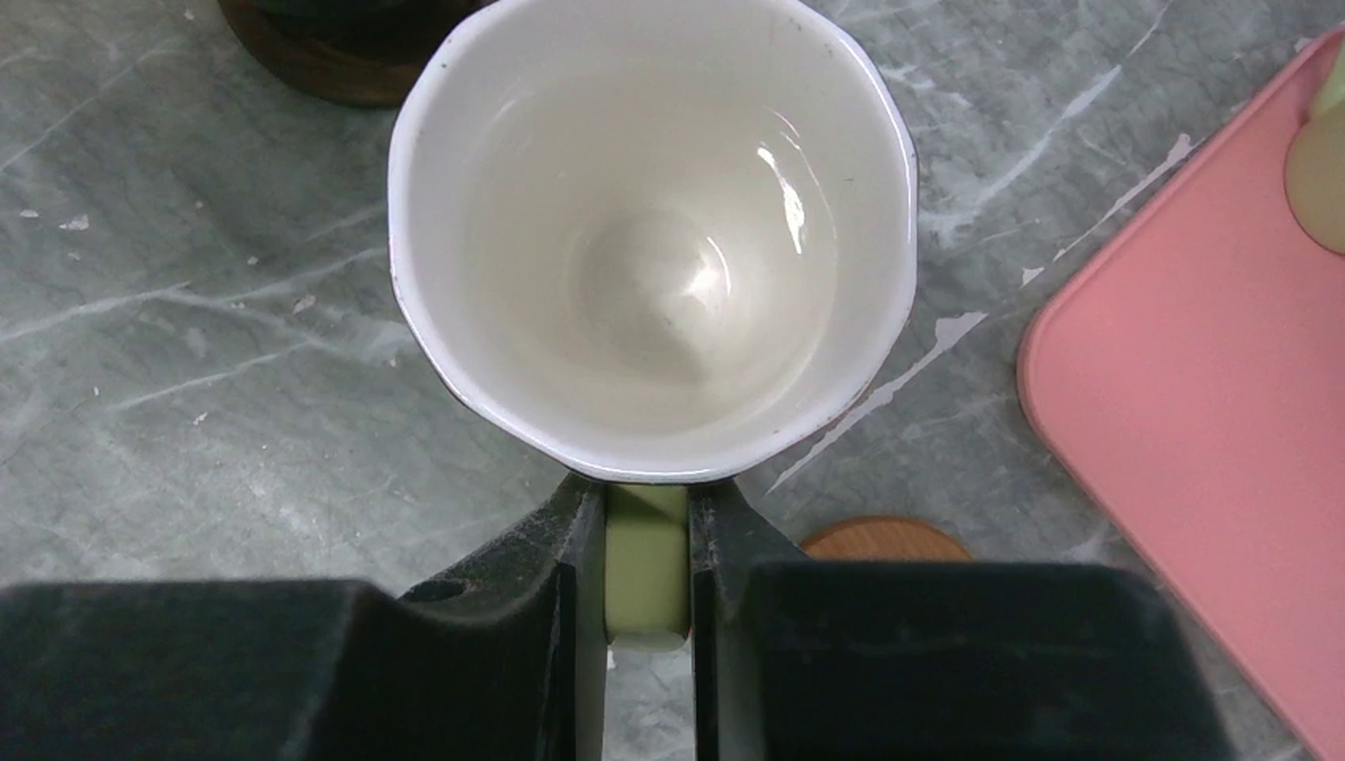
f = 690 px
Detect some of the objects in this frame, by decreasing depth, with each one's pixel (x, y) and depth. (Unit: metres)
pink tray: [1190, 378], 0.253 m
brown wooden coaster: [885, 538], 0.229 m
brown wooden coaster: [375, 57], 0.210 m

